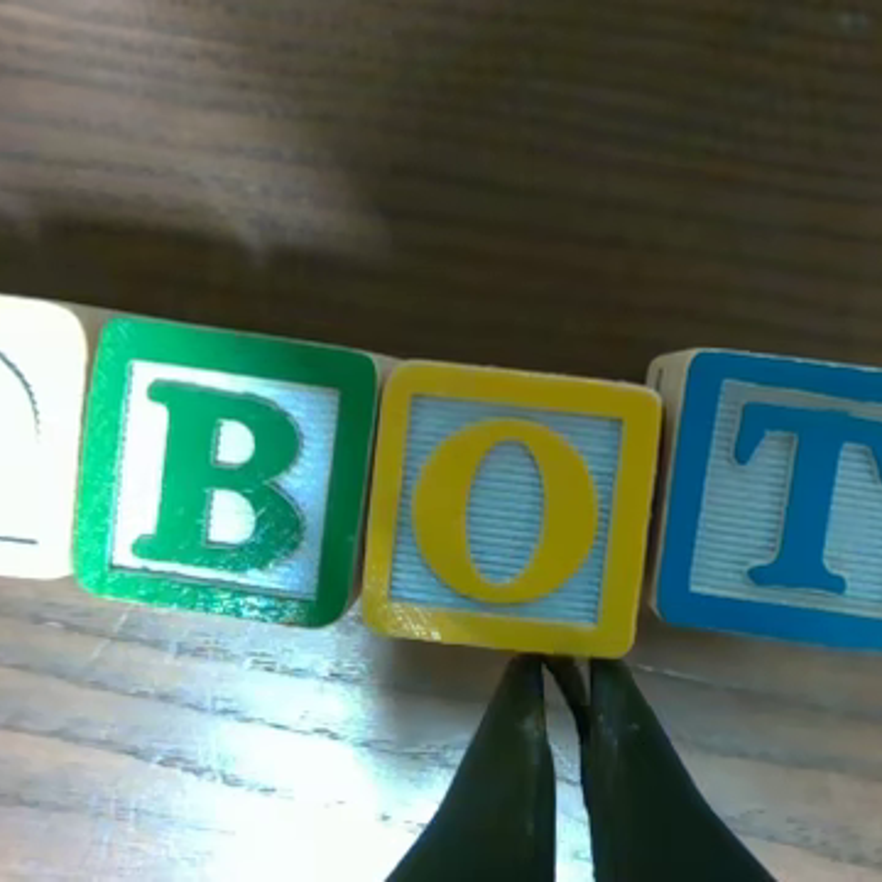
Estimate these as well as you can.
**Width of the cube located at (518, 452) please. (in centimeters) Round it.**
3 centimeters

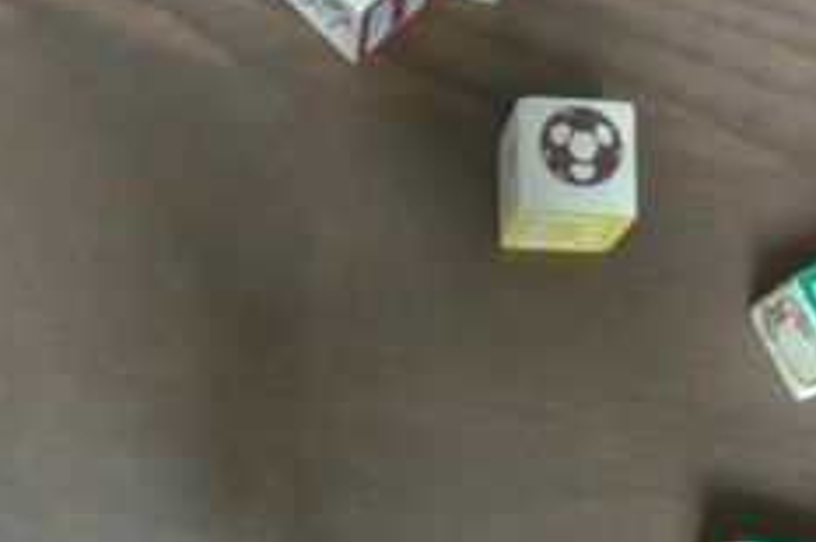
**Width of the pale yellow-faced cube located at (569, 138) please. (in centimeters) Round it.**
3 centimeters

